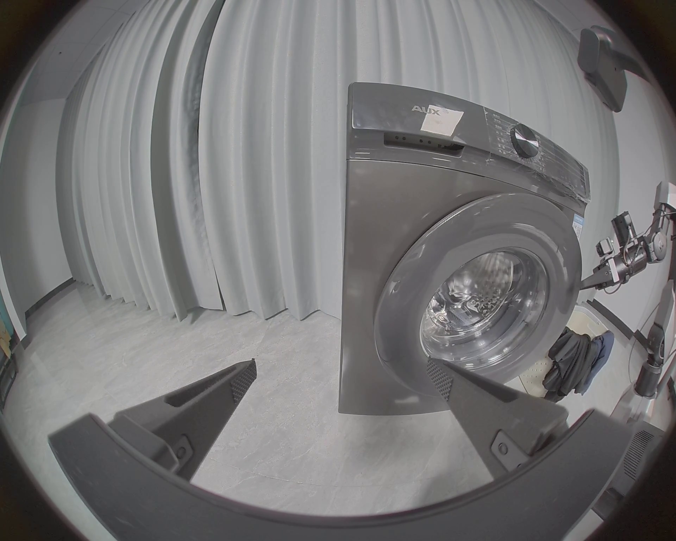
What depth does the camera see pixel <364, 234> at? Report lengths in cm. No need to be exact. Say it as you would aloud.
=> Twenty-eight centimetres.
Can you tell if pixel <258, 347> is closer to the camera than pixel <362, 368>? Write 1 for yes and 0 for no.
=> 0
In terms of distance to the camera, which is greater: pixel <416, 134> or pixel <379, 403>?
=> Pixel <379, 403>.
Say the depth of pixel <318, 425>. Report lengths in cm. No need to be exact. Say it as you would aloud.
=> Forty-nine centimetres.
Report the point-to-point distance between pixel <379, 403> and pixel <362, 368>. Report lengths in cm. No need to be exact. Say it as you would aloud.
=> Nineteen centimetres.
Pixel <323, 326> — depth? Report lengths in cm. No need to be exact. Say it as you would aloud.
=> Ninety-five centimetres.
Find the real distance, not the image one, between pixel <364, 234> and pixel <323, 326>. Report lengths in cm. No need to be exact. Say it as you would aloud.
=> Seventy-seven centimetres.
